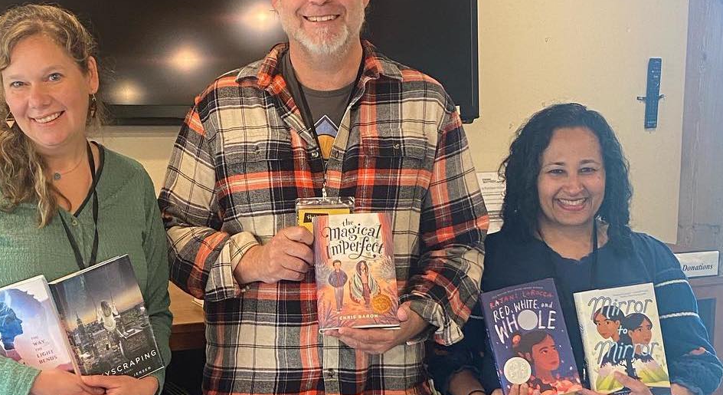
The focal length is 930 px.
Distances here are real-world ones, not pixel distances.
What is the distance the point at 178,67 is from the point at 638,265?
125 cm

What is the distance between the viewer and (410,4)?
8.85 feet

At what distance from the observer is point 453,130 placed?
1763 millimetres

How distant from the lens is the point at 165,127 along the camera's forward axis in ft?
8.13

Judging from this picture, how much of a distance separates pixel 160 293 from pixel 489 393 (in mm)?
639

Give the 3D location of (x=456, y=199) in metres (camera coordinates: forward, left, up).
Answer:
(1.75, -0.17, 0.00)

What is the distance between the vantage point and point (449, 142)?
5.77 feet

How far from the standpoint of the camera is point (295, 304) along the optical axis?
1.64 metres

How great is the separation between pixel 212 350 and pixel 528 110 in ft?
5.35

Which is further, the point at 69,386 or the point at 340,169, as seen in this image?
the point at 340,169

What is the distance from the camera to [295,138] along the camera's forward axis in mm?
1663

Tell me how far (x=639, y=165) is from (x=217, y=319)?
199cm

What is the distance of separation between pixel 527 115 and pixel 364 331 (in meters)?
1.63

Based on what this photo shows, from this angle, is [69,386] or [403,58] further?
[403,58]

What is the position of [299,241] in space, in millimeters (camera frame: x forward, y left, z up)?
(1553, 103, -74)

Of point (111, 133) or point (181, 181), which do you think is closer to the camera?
point (181, 181)

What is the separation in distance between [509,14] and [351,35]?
139cm

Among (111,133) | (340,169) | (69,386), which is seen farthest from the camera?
(111,133)

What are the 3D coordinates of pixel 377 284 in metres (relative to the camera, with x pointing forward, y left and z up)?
(1.55, -0.03, -0.14)

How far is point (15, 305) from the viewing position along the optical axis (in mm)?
1411

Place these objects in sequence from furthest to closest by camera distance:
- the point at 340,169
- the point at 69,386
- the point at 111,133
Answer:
the point at 111,133
the point at 340,169
the point at 69,386

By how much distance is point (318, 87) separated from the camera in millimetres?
1720

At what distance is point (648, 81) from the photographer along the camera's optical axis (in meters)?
3.20
